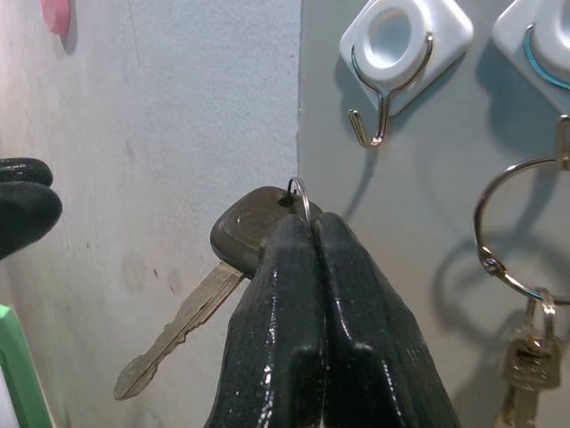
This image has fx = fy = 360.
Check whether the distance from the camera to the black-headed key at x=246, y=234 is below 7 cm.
no
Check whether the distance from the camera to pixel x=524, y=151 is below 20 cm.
yes
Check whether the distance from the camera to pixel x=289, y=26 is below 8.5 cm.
no
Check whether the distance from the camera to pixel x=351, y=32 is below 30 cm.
yes
